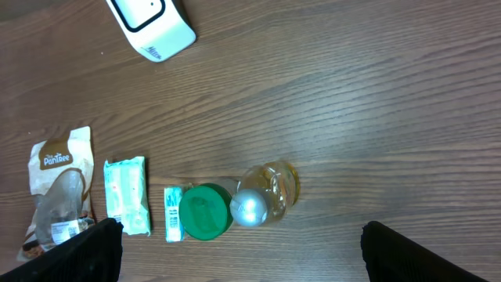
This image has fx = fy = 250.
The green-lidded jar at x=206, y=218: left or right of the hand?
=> left
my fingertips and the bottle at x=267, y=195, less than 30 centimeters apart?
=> yep
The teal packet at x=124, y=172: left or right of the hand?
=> left
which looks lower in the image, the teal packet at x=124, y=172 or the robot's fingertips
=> the robot's fingertips
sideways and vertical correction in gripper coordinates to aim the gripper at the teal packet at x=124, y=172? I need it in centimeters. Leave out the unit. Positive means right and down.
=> -20.3, 14.8
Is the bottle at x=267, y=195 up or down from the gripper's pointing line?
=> down
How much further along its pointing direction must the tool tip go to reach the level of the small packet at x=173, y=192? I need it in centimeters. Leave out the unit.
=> 21.9
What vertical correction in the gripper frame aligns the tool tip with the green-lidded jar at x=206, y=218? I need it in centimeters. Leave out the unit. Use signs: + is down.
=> 13.9
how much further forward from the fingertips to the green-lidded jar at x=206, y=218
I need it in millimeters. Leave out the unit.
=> 163
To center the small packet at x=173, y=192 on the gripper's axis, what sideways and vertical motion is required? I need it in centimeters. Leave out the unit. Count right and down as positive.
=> -10.6, 14.2
